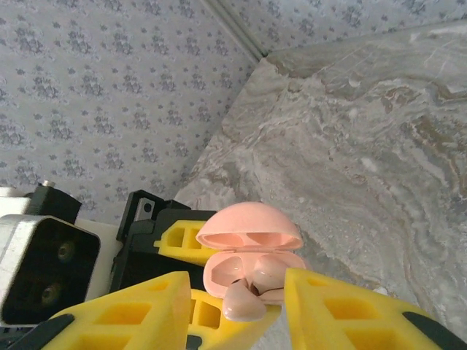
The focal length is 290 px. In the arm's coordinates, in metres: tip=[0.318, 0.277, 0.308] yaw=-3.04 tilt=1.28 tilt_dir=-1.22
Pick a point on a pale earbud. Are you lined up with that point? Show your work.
Pale earbud: at (242, 306)
Going straight down, the gripper lands: below the picture
Offset right in the picture ≈ -0.010 m
Offset up in the picture ≈ -0.001 m
Picture right, in the arm's axes = (cos(yaw), sin(yaw)) = (cos(-3.04), sin(-3.04)) = (-0.995, -0.101)
Picture up, in the arm's axes = (-sin(yaw), cos(yaw)) = (0.101, -0.995)
Move = offset right · picture right + offset up · picture up = -0.010 · (-0.995, -0.101) + (-0.001) · (0.101, -0.995) = (0.010, 0.002) m
New position = tip + move = (0.318, 0.277) + (0.010, 0.002) = (0.328, 0.279) m
Distance to move = √(0.010² + 0.002²) = 0.010 m
Lined up (within 0.02 m)? 0.010 < 0.02, so yes
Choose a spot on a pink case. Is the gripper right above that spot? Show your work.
Pink case: at (249, 230)
Going straight down, the gripper lands: below the picture
Offset right in the picture ≈ 0.001 m
Offset up in the picture ≈ 0.023 m
Picture right, in the arm's axes = (cos(yaw), sin(yaw)) = (cos(-3.04), sin(-3.04)) = (-0.995, -0.101)
Picture up, in the arm's axes = (-sin(yaw), cos(yaw)) = (0.101, -0.995)
Move = offset right · picture right + offset up · picture up = 0.001 · (-0.995, -0.101) + 0.023 · (0.101, -0.995) = (0.001, -0.023) m
New position = tip + move = (0.318, 0.277) + (0.001, -0.023) = (0.319, 0.254) m
Distance to move = √(0.001² + (-0.023)²) = 0.023 m
Lined up (within 0.02 m)? 0.023 ≥ 0.02, so no
